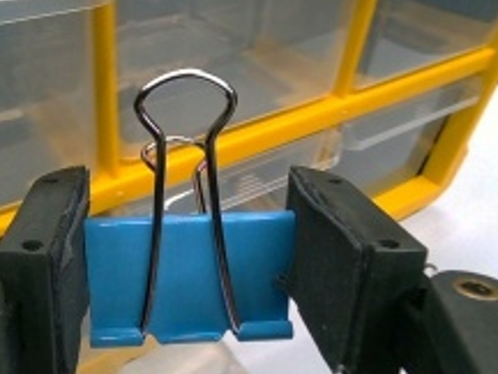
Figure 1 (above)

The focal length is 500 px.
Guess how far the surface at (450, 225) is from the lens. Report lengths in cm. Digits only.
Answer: 38.1
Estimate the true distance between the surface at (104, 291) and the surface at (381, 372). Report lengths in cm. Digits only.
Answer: 5.3
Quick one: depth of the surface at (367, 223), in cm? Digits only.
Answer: 8.9
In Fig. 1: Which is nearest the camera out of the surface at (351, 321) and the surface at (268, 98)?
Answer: surface at (351, 321)
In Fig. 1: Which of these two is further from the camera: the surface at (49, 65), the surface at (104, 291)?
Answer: surface at (49, 65)
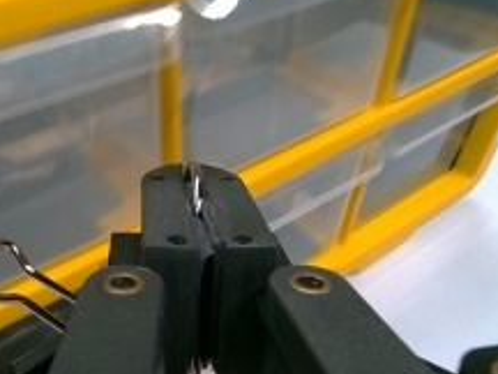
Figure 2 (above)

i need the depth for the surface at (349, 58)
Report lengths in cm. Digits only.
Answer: 22.5
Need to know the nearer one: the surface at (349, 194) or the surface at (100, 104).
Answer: surface at (100, 104)
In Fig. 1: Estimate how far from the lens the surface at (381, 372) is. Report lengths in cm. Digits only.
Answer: 8.6
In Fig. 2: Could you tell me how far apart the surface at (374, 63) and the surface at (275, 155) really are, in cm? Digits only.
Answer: 6.2
